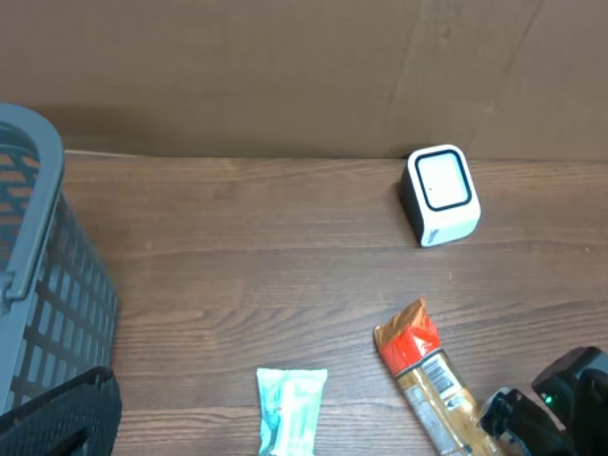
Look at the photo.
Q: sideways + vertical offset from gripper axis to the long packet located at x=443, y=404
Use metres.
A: Right by 0.117 m, down by 0.320 m.
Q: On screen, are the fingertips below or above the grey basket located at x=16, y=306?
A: Below.
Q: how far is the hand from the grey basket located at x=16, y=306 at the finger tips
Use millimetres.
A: Around 303 mm.
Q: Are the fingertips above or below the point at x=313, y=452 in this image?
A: Above.
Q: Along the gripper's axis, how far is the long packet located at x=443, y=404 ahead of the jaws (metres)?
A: Around 0.293 m.
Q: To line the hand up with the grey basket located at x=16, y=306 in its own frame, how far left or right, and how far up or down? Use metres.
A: Left by 0.227 m, down by 0.100 m.
